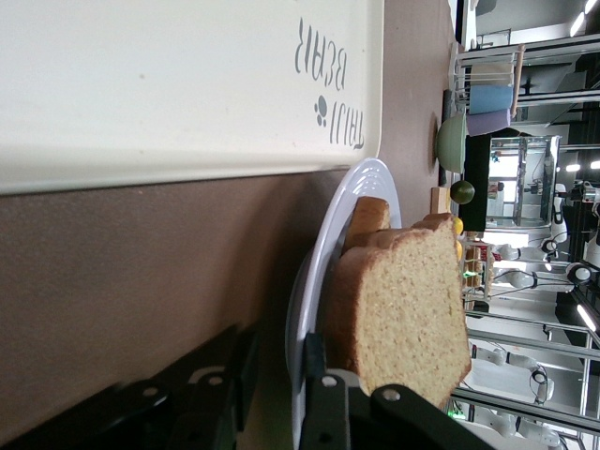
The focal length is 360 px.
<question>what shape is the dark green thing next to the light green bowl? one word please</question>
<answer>round</answer>
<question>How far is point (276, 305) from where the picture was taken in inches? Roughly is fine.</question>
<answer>Approximately 8 inches</answer>
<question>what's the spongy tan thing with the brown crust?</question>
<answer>a slice of bread</answer>
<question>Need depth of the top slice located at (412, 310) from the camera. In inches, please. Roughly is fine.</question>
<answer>Approximately 8 inches</answer>
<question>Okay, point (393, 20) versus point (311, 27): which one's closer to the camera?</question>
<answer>Point (311, 27)</answer>
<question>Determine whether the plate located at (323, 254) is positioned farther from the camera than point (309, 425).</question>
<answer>Yes</answer>
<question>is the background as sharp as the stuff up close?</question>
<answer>no, it's a bit softer</answer>
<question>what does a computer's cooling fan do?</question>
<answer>it moves air through the computer to keep its parts from overheating.</answer>
